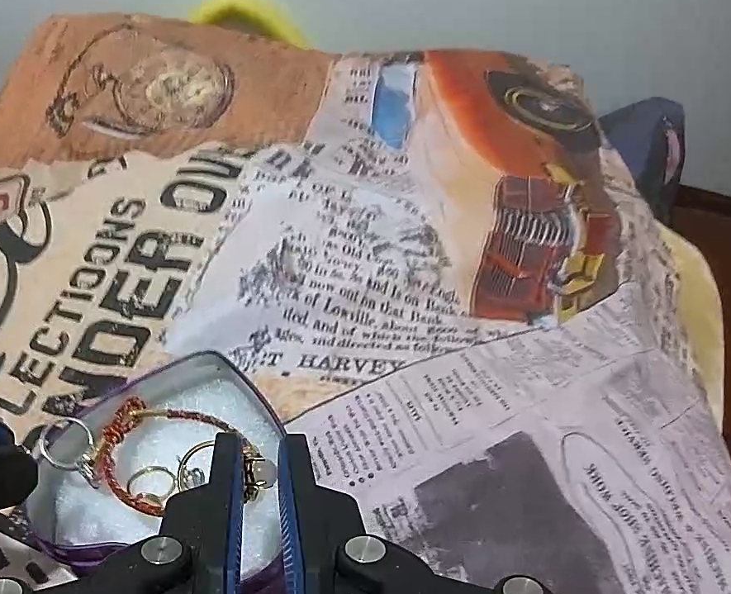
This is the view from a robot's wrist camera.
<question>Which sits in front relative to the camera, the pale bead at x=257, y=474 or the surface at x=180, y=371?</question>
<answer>pale bead at x=257, y=474</answer>
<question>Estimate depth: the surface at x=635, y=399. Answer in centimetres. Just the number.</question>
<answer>22.4</answer>
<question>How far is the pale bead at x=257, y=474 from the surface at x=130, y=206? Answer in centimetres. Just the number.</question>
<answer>20.4</answer>
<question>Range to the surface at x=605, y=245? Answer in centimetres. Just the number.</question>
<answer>34.7</answer>
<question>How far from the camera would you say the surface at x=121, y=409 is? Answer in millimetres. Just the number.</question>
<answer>174</answer>
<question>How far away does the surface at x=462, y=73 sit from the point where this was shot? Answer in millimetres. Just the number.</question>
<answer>586</answer>
